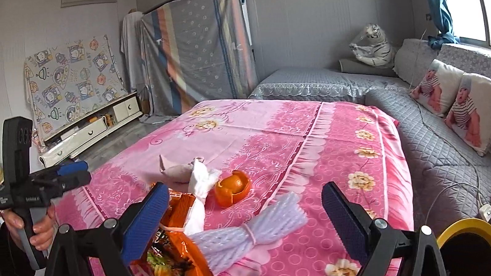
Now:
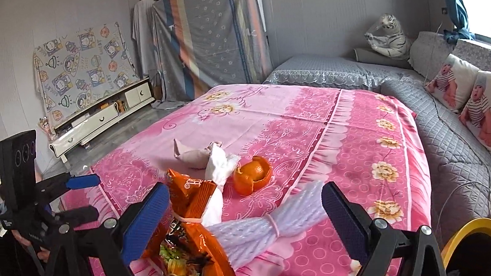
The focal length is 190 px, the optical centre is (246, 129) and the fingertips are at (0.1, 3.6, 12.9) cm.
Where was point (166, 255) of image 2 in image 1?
[152, 261]
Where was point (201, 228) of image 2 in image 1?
[183, 236]
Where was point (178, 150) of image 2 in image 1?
[164, 165]
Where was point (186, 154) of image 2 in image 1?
[171, 169]
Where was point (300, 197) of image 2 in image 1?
[274, 208]
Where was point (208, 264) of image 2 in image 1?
[190, 268]
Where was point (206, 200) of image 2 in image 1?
[186, 211]
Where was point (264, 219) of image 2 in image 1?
[241, 228]
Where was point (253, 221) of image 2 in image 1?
[231, 230]
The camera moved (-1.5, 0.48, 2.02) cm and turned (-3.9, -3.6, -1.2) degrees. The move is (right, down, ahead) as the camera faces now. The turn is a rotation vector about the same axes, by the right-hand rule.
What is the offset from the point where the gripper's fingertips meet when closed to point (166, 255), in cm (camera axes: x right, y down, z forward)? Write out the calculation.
Same point in image 1: (152, 261)
Lens distortion: too large to triangulate
Depth ≈ 15.3 cm
Right of the camera ≈ -8.4 cm
Down from the camera ≈ 13.2 cm
Offset = (right, down, depth) - fingertips = (-8.4, 13.2, 15.3) - (0.1, 3.6, 12.9) = (-8.5, 9.6, 2.4) cm
Is that point where the fingertips would close? no
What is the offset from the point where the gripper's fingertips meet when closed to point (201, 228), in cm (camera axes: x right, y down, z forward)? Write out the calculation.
Same point in image 1: (183, 236)
Lens distortion: too large to triangulate
Depth ≈ 16.7 cm
Right of the camera ≈ -4.5 cm
Down from the camera ≈ 9.8 cm
Offset = (right, down, depth) - fingertips = (-4.5, 9.8, 16.7) - (0.1, 3.6, 12.9) = (-4.6, 6.2, 3.8) cm
Is that point where the fingertips would close? no
